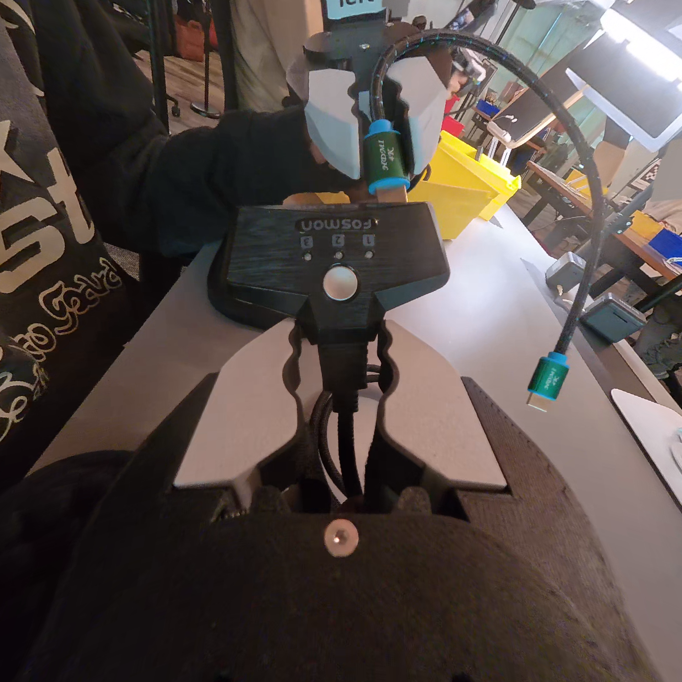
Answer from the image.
Operator: Estimate how far from the lens the black switch at pixel [332, 250] is. Use meters.
Robot: 0.122
Operator: Report the depth value at the point at [437, 329]. Use meters.
Robot: 0.360
Operator: The yellow bin at pixel [476, 177] — depth (meters)?
Robot: 0.515
Operator: what is distance of the grey table at pixel [480, 280] to the camera
Use meters.
Robot: 0.501
Operator: Order the point at [319, 113] and the point at [237, 195] by distance to the camera: which is closest?
Robot: point at [319, 113]
